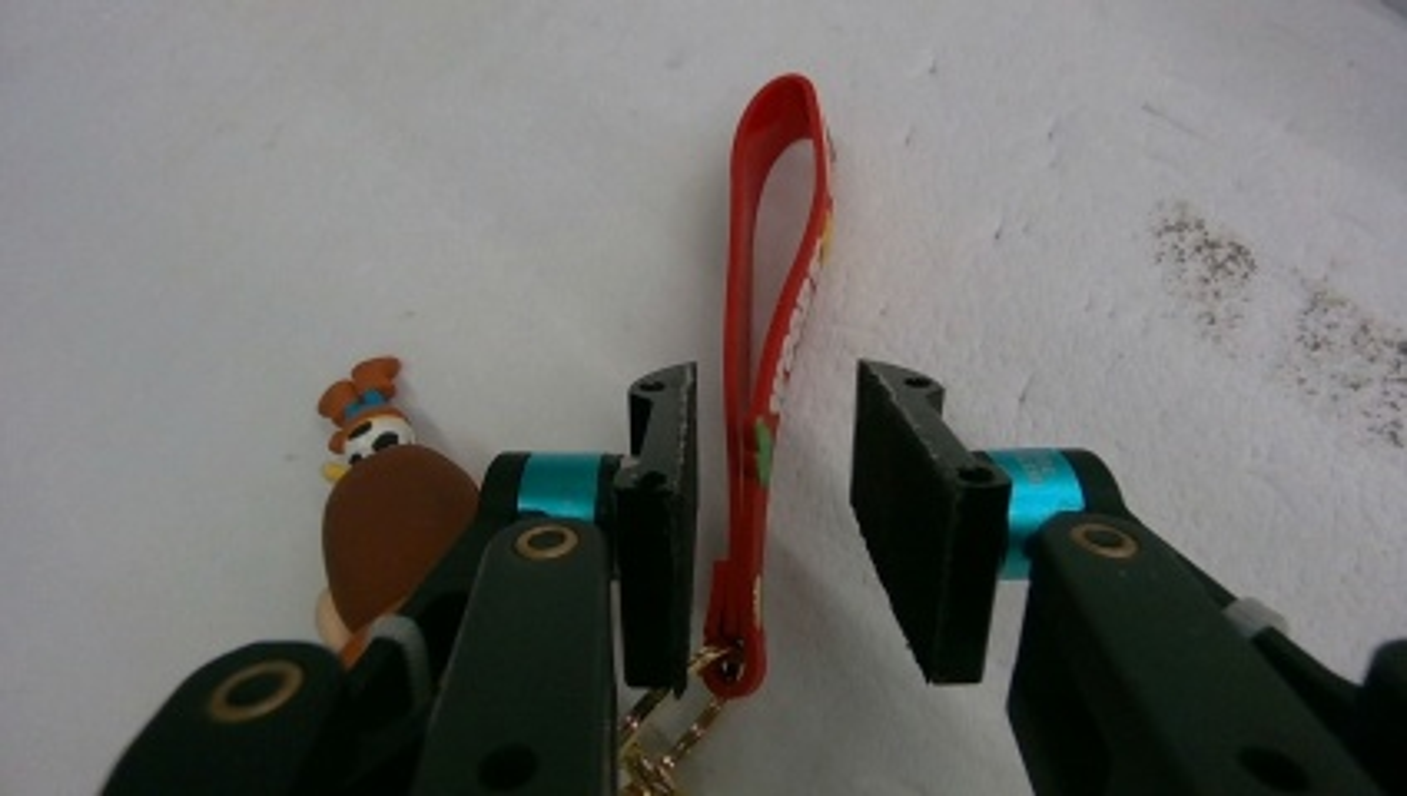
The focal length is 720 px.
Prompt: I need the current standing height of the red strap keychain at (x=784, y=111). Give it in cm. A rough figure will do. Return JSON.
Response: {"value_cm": 2}

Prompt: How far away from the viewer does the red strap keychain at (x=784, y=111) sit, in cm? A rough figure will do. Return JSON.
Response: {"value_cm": 14}

